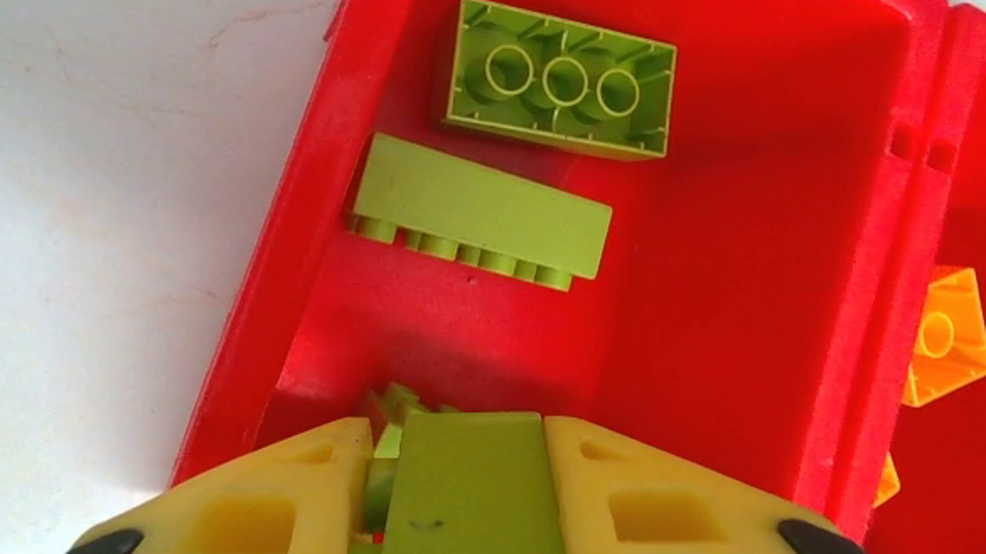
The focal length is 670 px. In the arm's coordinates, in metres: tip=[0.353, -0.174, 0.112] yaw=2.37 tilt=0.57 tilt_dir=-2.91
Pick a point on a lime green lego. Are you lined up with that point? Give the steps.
Lime green lego: pixel (472, 532)
Where the gripper would land: (458, 456)
Offset right in the picture ≈ -0.007 m (as if seen from straight overhead; perspective puts the point's pixel right of the landing spot)
Offset up in the picture ≈ 0.002 m
Picture right, in the arm's axes = (cos(yaw), sin(yaw)) = (cos(2.37), sin(2.37)) = (-0.717, 0.697)
Picture up, in the arm's axes = (-sin(yaw), cos(yaw)) = (-0.697, -0.717)
Move = offset right · picture right + offset up · picture up = -0.007 · (-0.717, 0.697) + 0.002 · (-0.697, -0.717) = (0.004, -0.006) m
Target = tip + move = (0.353, -0.174) + (0.004, -0.006) = (0.357, -0.180) m
Distance to move = √(0.004² + (-0.006)²) = 0.007 m
Lined up (within 0.02 m)? 0.007 < 0.02, so yes
